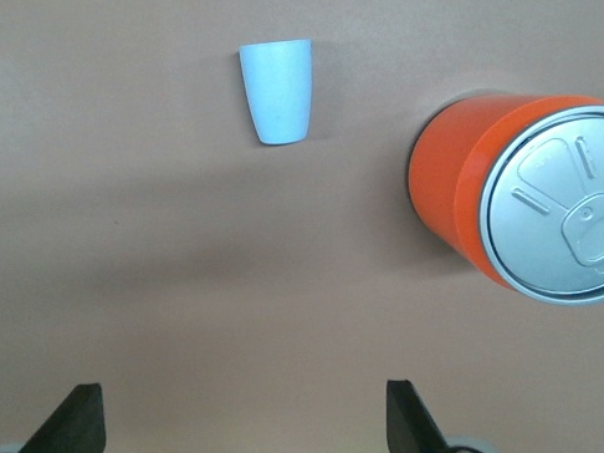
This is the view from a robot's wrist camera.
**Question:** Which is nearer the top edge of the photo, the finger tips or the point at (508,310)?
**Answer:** the point at (508,310)

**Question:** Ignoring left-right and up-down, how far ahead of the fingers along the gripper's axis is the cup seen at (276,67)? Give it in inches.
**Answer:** roughly 13.8 in

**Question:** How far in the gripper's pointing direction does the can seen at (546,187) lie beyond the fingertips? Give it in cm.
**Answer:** roughly 21.9 cm

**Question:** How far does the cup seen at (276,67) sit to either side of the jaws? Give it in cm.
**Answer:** right 1.3 cm

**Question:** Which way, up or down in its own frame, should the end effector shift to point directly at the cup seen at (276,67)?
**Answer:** up

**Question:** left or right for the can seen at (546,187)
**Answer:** right

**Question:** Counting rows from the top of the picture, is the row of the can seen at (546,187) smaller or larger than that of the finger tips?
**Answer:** smaller

